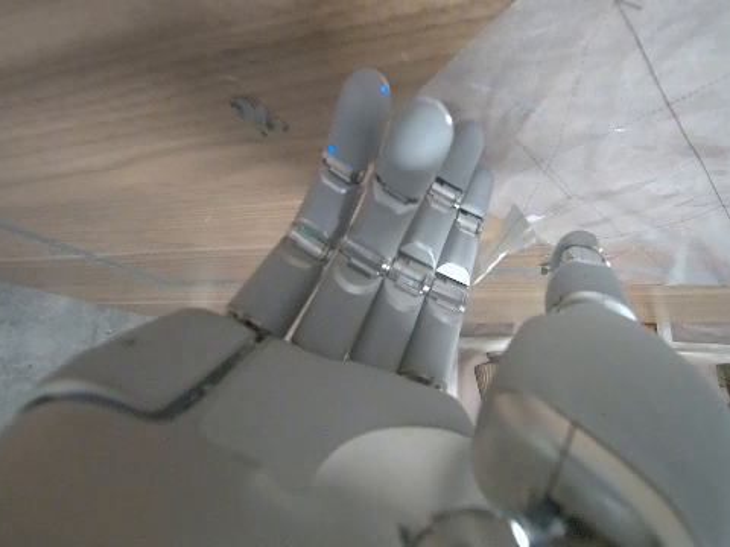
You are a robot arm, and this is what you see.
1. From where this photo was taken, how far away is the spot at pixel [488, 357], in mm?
About 544 millimeters.
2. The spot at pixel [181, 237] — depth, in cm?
About 28.8 centimeters.
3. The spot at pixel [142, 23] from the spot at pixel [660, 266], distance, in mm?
About 346 millimeters.
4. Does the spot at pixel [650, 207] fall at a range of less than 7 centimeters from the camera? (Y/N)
N.
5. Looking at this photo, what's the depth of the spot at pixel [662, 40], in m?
About 0.097 meters.
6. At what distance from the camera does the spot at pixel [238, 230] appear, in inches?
About 10.4 inches.
